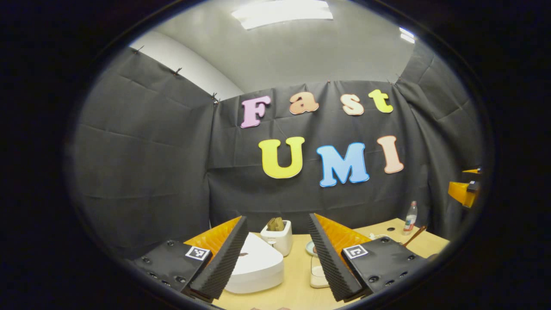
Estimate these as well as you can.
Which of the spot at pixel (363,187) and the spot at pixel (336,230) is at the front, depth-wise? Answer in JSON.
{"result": "spot at pixel (336,230)"}
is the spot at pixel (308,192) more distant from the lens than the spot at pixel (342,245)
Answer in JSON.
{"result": true}
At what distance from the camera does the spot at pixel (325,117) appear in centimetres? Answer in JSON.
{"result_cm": 94.1}
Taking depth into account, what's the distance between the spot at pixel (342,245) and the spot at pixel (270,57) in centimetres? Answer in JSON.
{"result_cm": 273.2}
